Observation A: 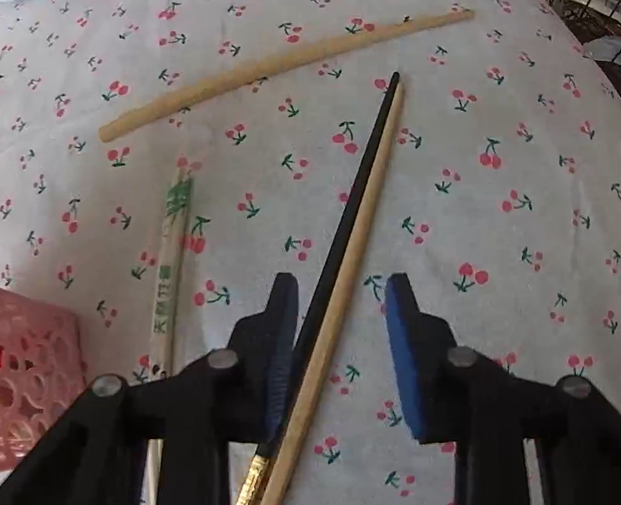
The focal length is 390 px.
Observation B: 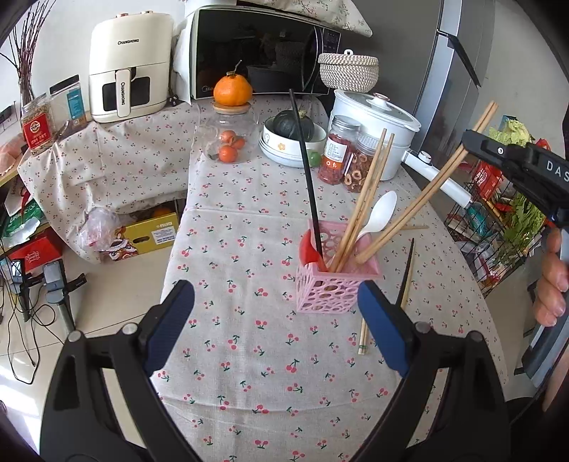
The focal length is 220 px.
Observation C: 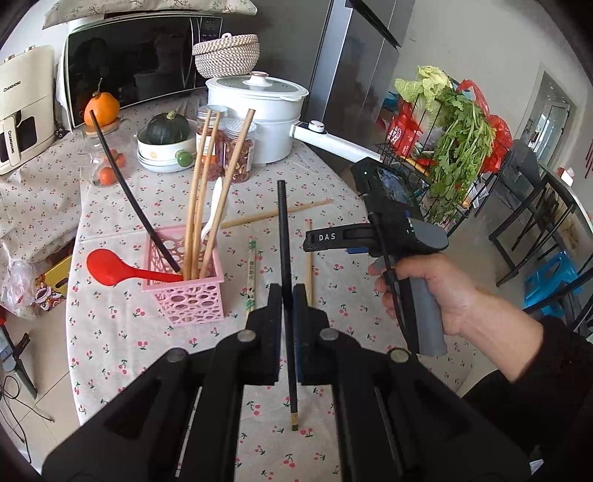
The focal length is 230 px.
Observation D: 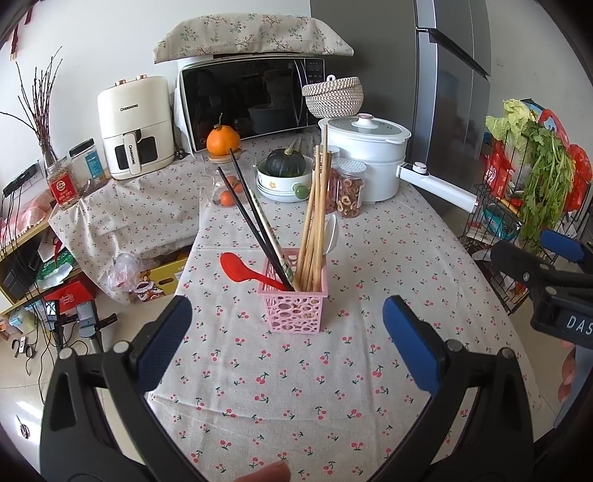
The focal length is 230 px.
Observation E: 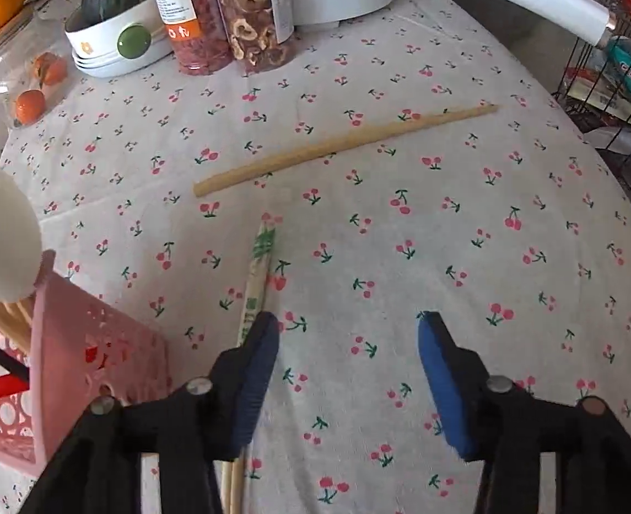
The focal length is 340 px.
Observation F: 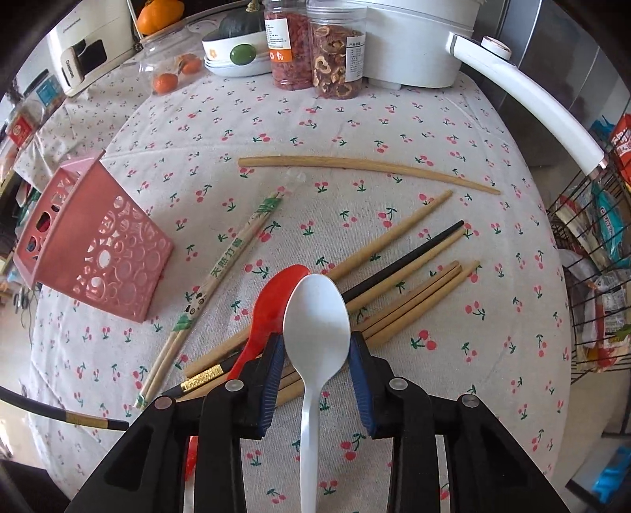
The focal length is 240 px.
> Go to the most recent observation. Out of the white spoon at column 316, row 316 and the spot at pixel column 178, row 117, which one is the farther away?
The spot at pixel column 178, row 117.
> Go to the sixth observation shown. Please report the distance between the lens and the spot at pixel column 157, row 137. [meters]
0.211m.
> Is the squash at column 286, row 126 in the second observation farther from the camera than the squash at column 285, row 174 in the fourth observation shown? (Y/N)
N.
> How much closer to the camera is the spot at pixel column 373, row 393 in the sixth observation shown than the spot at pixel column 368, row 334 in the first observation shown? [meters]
0.084m.
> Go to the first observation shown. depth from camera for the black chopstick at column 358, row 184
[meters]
0.173m.
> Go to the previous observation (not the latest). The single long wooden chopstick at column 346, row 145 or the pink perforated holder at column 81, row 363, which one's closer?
The pink perforated holder.
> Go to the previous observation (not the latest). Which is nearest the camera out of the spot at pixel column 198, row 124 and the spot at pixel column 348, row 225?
The spot at pixel column 348, row 225.
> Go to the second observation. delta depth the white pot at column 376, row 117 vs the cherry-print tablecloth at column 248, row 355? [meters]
0.163m.
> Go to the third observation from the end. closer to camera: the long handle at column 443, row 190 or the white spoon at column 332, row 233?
The white spoon.
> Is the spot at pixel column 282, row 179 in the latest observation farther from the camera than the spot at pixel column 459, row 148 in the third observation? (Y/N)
N.
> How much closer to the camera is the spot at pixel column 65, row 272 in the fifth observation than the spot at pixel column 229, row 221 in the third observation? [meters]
0.179m.
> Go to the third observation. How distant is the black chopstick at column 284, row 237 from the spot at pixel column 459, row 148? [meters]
0.379m.
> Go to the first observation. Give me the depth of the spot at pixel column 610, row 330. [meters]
0.150m.
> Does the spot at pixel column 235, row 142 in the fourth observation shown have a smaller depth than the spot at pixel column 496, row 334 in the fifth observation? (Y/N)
N.
